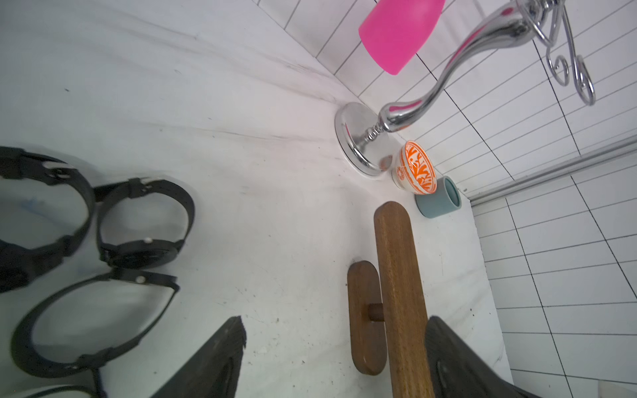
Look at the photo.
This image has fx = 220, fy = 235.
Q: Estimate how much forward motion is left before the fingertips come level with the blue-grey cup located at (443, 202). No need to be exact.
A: About 0.36 m, forward only.
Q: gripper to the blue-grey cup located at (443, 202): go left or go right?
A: Right.
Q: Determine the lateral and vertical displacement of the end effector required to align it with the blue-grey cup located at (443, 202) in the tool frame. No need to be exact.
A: Move 0.24 m to the right and 0.13 m down.
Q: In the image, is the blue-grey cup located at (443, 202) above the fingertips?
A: Yes.
